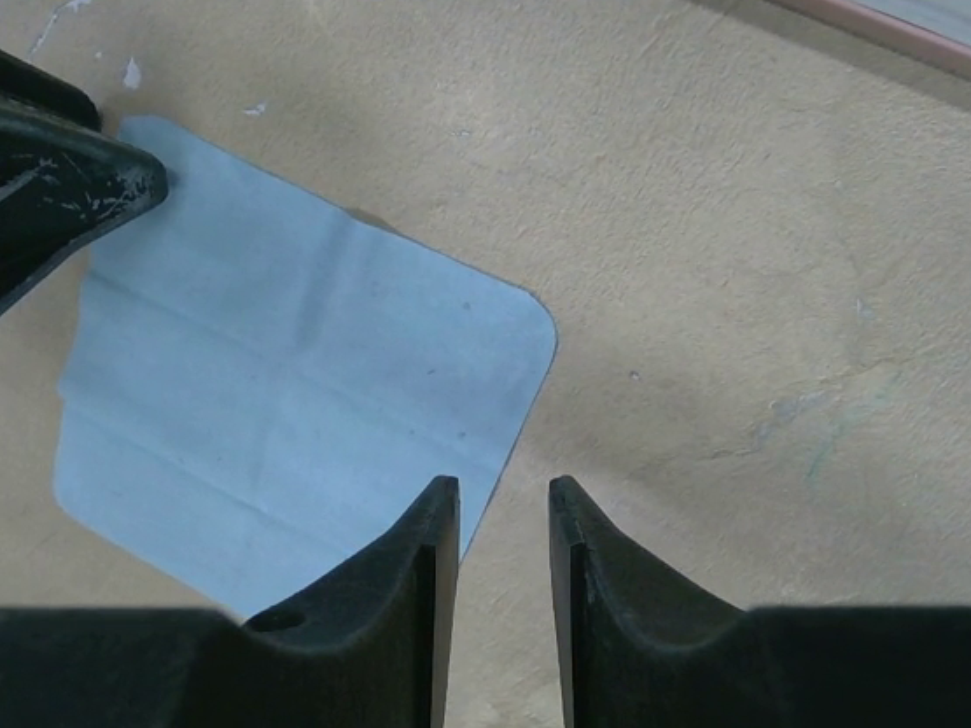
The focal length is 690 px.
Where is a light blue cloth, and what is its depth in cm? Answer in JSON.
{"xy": [284, 364], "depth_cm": 19.4}
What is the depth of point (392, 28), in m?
0.160
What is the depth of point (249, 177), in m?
0.180
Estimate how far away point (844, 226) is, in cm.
14.9
